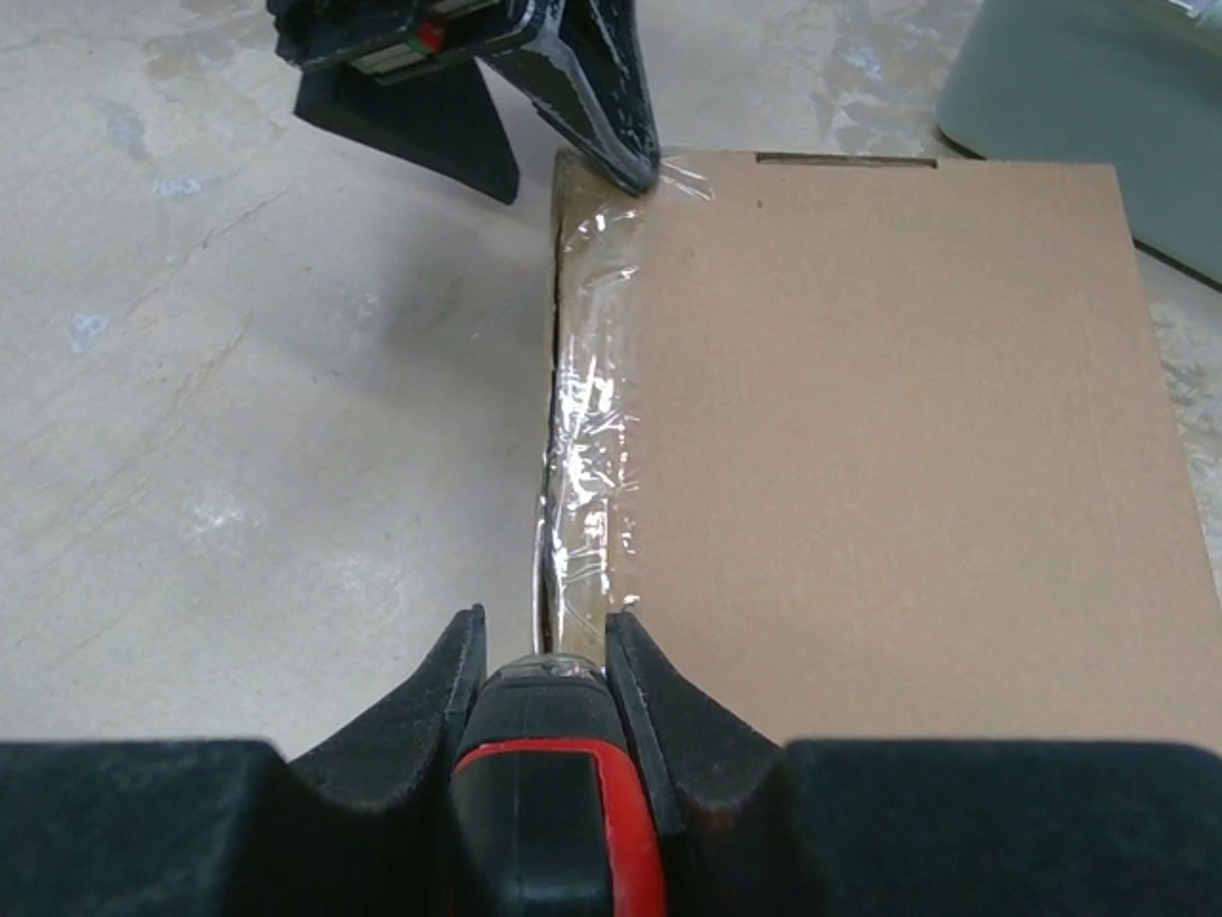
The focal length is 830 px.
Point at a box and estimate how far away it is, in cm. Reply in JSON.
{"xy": [869, 488], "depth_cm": 24.6}
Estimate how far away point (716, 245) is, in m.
0.273
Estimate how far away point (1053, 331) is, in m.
0.263
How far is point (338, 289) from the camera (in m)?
0.318
